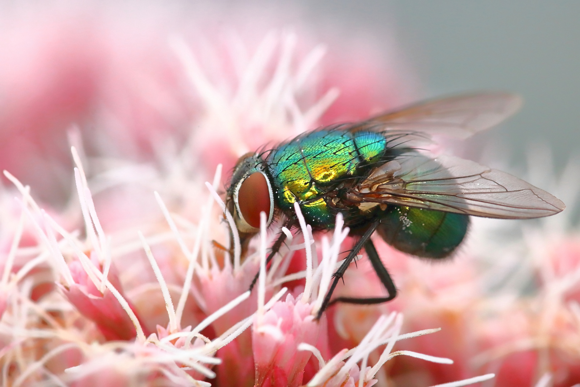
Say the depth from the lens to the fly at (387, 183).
3.4cm
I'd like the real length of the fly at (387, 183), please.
1.1cm
